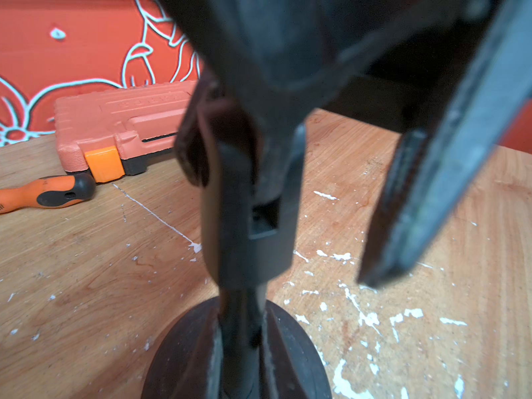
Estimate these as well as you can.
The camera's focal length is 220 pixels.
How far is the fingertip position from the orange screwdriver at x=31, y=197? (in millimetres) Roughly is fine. I'd put it at 272 mm.
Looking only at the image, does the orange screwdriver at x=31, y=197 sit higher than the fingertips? Yes.
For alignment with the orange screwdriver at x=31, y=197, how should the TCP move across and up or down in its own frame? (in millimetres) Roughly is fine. It's 225 mm to the left and 24 mm down.
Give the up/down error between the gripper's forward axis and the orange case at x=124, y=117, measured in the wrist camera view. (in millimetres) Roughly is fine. Moving 35 mm up aligns it.
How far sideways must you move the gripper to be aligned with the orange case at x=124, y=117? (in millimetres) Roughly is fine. 162 mm to the left.
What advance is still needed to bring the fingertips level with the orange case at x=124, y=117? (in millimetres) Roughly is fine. 264 mm along the approach axis.
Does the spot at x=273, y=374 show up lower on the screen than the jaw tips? Yes.
